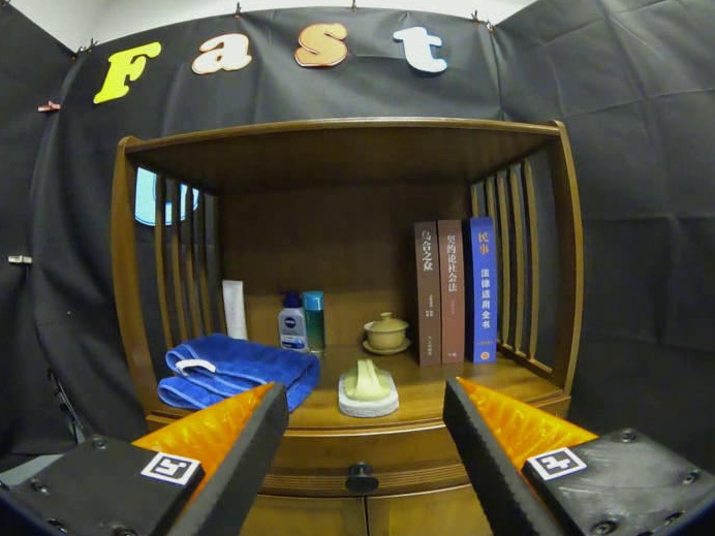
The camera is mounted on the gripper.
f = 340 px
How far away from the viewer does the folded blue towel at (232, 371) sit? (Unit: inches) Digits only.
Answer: 15.5
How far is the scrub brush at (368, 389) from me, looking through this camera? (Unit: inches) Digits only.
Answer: 15.0
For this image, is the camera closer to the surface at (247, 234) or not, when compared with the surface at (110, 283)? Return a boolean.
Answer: true
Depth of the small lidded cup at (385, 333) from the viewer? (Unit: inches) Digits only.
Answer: 23.4
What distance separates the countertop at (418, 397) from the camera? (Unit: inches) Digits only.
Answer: 16.7
